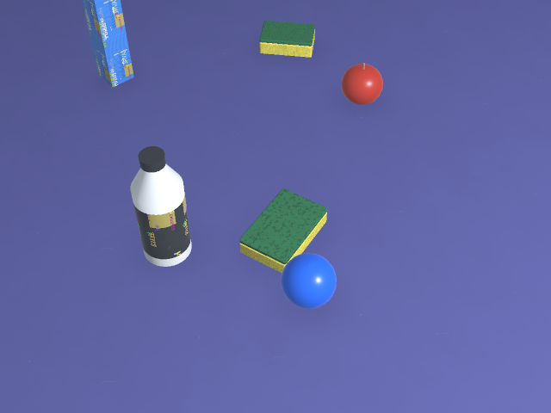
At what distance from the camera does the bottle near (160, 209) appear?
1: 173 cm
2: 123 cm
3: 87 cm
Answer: 3
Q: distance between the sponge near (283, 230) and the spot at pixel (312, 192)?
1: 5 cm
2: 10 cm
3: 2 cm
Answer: 2
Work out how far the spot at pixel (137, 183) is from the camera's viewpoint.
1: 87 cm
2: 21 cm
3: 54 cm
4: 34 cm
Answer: 1
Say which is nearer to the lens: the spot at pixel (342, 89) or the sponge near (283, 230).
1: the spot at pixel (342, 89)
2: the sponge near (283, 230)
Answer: 2
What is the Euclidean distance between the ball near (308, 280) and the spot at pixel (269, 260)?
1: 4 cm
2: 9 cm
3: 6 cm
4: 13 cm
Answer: 2
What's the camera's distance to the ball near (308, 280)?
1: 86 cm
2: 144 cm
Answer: 1
